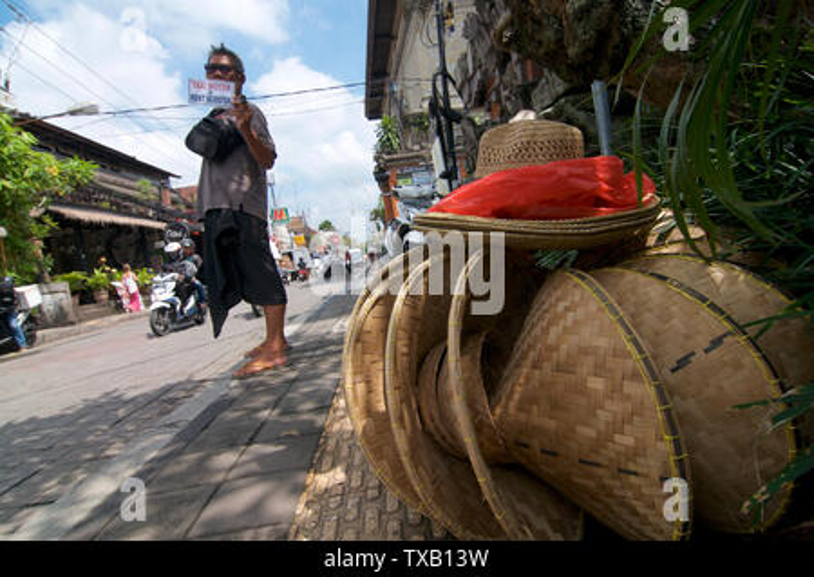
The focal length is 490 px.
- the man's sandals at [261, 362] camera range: 231 cm
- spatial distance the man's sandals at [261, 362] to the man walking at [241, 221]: 66 cm
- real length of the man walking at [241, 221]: 147 cm
